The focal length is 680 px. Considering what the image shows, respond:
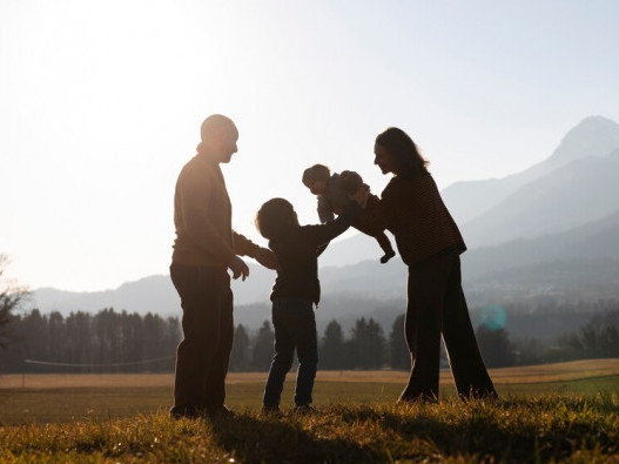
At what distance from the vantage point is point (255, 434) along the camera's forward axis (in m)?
5.16

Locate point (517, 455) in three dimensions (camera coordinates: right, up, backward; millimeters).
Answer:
(1244, -1335, -4078)

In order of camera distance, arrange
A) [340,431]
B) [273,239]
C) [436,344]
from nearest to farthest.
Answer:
[340,431], [436,344], [273,239]

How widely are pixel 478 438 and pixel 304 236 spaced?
3.95m

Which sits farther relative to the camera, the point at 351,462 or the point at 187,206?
the point at 187,206

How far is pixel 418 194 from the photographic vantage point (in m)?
7.16

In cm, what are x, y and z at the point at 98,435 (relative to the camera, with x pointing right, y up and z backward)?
(-170, -163, -550)

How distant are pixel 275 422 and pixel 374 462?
1.94 m

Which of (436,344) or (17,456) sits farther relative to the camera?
(436,344)

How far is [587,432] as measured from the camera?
4328 millimetres

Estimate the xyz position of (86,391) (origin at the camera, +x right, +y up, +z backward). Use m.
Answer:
(-22.36, -16.01, -68.68)

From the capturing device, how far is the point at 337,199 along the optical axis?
25.1 ft

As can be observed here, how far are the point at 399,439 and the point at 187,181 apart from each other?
12.6 ft

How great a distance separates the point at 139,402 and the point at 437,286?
4339 centimetres

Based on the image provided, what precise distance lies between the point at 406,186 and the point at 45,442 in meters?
4.19

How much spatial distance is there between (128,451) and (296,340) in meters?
3.30

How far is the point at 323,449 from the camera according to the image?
4426mm

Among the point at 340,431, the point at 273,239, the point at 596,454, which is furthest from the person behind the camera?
the point at 273,239

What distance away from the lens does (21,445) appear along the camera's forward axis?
18.2 ft

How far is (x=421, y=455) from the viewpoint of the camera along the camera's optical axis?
13.6 ft

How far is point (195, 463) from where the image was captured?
438 cm

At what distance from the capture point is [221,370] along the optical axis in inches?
306

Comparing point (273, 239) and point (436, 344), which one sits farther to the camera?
point (273, 239)
